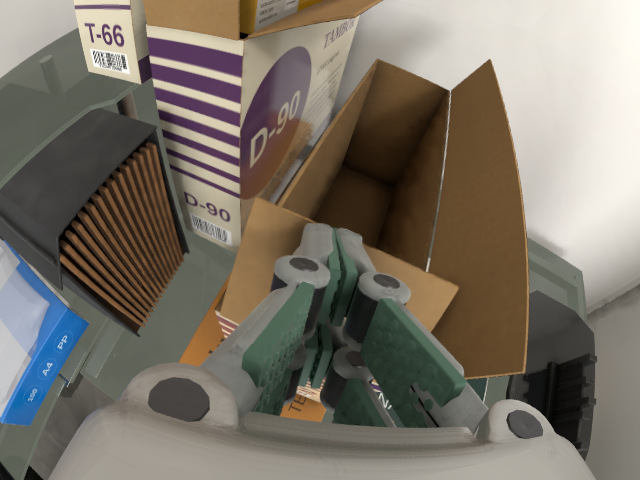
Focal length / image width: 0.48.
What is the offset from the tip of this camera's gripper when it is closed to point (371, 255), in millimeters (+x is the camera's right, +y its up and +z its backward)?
(22, 16, -10)

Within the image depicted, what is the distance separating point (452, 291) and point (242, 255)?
10.2 cm

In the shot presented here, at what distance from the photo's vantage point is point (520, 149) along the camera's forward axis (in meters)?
0.569

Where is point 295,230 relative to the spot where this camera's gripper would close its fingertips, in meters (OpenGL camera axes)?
(-0.012, 0.027, -0.012)

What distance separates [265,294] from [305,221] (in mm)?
44

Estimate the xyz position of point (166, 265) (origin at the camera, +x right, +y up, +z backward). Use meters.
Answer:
(-0.212, -0.035, -0.391)

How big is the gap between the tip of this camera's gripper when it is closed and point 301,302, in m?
0.060

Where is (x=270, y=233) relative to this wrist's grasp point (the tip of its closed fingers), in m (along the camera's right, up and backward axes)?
(-0.023, 0.026, -0.015)

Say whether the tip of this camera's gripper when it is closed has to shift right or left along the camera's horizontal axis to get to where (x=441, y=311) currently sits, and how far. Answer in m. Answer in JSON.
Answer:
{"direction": "right", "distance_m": 0.058}

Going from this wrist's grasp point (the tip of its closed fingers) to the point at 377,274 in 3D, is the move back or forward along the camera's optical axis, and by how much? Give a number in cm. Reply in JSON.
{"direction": "back", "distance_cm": 3.6}

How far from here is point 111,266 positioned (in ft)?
0.862

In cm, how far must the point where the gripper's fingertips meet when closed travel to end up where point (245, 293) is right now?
4.7

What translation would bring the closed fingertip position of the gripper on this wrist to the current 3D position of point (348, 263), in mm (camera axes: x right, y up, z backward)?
(9, 15, 29)

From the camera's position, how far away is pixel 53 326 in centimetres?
28.6

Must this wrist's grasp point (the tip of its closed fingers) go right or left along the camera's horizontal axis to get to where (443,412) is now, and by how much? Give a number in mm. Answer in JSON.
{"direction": "right", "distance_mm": 24}

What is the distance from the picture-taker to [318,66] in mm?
403

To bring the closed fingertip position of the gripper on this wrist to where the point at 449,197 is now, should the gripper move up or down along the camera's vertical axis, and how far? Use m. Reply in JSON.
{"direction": "up", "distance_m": 0.056}

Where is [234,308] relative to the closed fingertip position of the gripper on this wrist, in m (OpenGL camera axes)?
(-0.046, -0.014, -0.031)

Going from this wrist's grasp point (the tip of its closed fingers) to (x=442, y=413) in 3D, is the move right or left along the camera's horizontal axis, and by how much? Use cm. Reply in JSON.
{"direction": "right", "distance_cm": 2.4}
